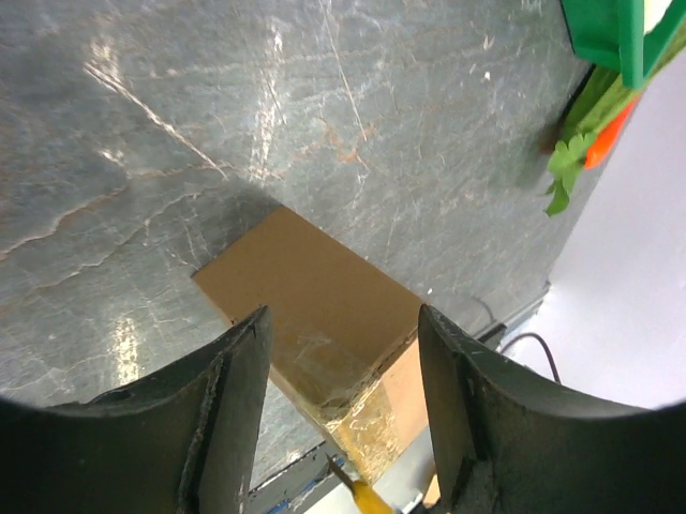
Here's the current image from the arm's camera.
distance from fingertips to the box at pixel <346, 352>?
2.1 cm
